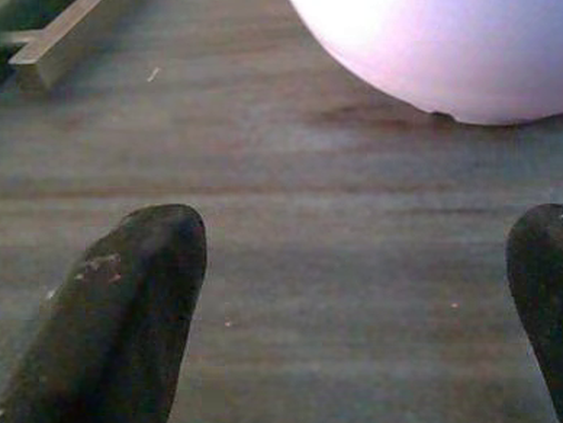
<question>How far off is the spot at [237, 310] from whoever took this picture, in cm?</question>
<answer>About 13.7 centimetres</answer>
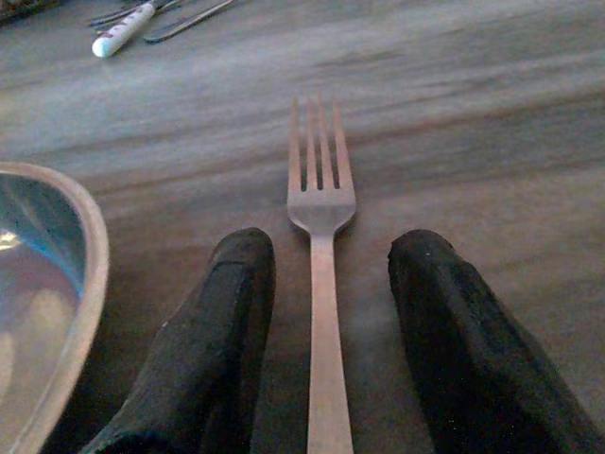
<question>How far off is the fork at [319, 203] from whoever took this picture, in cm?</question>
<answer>About 12.5 centimetres</answer>
